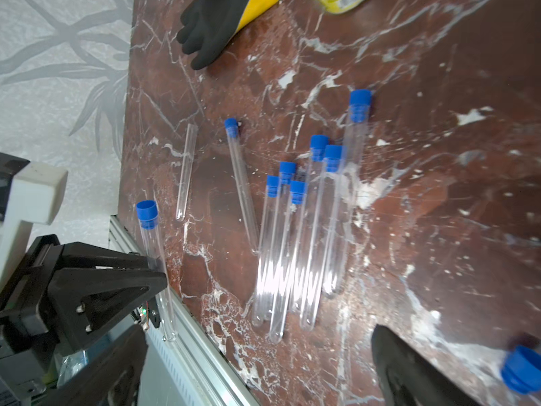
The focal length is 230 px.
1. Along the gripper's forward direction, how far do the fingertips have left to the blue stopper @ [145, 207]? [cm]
Approx. 9.9 cm.
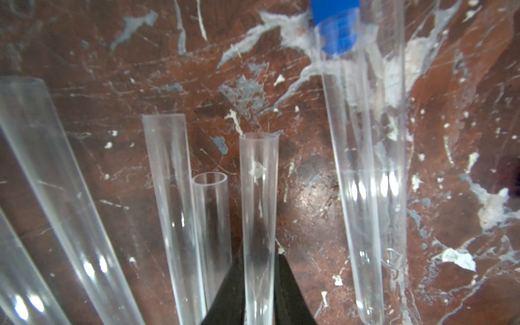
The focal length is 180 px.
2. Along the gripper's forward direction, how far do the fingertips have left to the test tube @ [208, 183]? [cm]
Approx. 1.1 cm.
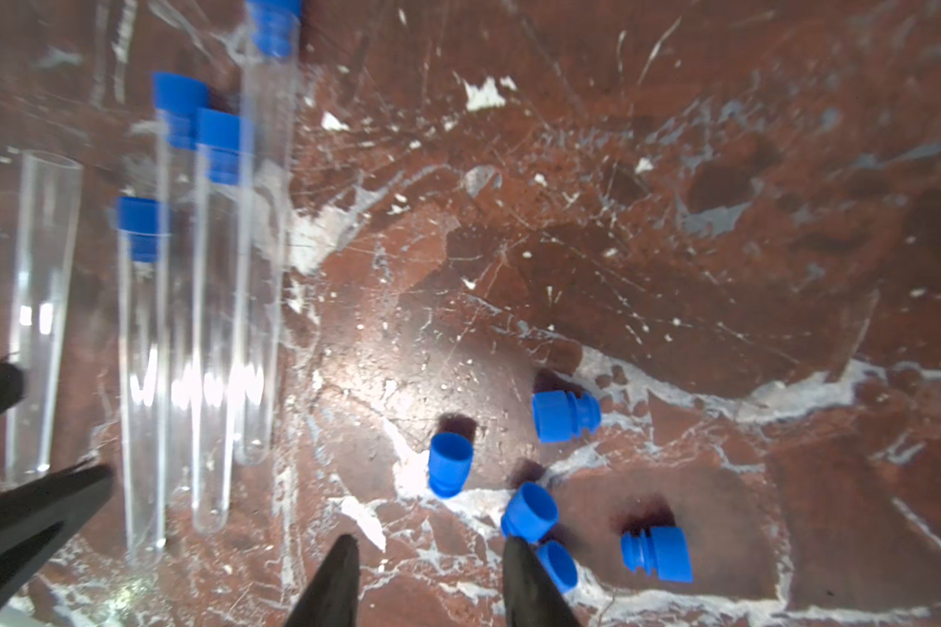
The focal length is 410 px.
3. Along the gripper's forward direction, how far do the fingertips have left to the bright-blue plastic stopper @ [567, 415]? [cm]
Approx. 4.2 cm.
